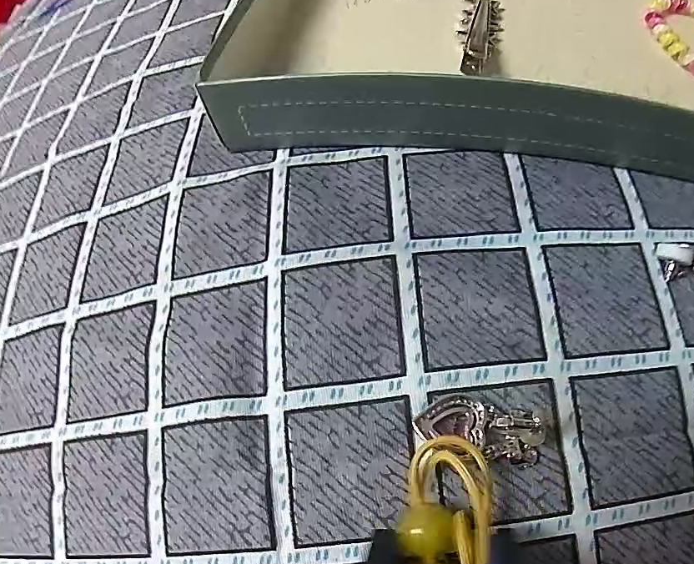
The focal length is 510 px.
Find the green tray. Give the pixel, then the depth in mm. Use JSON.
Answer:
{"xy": [522, 118], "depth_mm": 147}

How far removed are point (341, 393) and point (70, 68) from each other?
9.95 inches

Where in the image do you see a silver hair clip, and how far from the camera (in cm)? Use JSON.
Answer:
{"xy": [478, 35], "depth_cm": 19.1}

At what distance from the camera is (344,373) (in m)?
0.133

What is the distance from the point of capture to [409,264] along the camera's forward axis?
0.146m

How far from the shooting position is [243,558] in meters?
0.114

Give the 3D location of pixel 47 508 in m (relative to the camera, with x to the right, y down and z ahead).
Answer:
(-0.097, 0.061, 0.130)

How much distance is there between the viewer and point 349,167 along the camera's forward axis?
6.60 inches

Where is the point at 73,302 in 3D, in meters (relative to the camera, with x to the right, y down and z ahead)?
(-0.095, 0.001, 0.163)

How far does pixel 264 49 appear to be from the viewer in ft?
0.662

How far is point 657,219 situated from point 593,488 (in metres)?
0.090

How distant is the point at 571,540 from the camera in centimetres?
10.3

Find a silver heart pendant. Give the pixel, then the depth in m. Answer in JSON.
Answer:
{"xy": [480, 423], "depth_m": 0.121}

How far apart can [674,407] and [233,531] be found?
0.122 meters

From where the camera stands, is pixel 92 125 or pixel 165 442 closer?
pixel 165 442

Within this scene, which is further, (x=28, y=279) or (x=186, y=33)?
(x=186, y=33)

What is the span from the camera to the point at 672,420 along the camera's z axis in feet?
0.369

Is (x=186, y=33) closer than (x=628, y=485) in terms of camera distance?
No

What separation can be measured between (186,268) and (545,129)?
118mm

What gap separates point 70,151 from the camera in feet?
0.673
